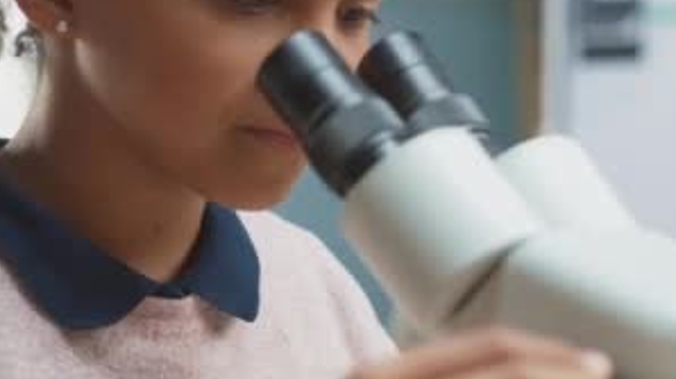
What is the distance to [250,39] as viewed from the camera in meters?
0.70

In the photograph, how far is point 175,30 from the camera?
0.71m

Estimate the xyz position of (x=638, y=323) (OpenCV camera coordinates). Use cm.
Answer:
(10, 4, 49)

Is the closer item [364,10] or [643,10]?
[364,10]

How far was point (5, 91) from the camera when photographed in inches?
159

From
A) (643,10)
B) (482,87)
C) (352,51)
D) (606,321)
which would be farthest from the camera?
(482,87)

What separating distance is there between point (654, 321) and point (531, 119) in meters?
4.09

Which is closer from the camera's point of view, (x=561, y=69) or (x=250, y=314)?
(x=250, y=314)

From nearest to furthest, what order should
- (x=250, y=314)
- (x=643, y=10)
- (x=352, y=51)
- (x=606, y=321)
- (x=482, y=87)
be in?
(x=606, y=321) → (x=352, y=51) → (x=250, y=314) → (x=643, y=10) → (x=482, y=87)

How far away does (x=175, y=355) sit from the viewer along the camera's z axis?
842mm

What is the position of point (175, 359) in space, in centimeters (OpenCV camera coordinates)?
(-9, 10, 84)

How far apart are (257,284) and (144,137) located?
0.61ft

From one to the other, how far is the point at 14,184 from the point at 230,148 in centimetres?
17

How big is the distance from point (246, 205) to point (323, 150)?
0.18 metres

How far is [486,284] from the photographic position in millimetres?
548

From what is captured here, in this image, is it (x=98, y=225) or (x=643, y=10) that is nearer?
(x=98, y=225)

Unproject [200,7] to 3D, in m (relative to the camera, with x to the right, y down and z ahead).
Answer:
(-0.06, -0.09, 0.70)

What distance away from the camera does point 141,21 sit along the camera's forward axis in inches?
28.4

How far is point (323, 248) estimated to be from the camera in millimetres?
1068

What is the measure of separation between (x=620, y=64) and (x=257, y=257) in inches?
106

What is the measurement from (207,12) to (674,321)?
0.30 metres

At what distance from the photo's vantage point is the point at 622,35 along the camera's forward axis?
3.53 metres

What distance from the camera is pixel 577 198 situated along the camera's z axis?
23.0 inches
